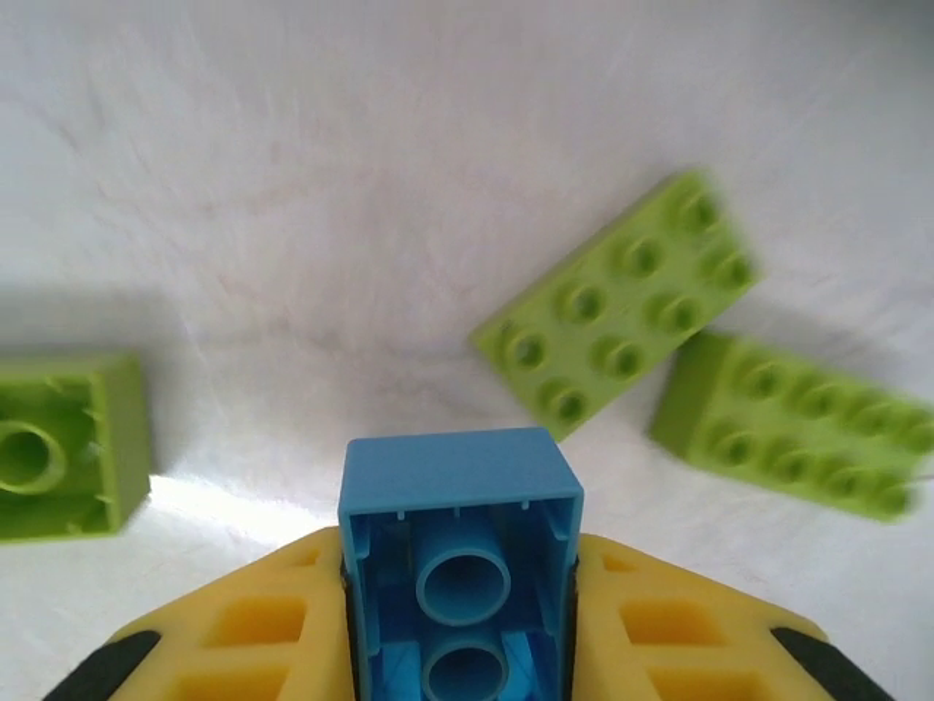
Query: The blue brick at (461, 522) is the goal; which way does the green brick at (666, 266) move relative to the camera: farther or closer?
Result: Closer.
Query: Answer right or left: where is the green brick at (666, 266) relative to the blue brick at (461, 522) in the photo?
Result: Right.
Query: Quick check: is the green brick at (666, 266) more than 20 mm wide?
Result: Yes.
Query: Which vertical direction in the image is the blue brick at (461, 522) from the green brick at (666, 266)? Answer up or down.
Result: Down.
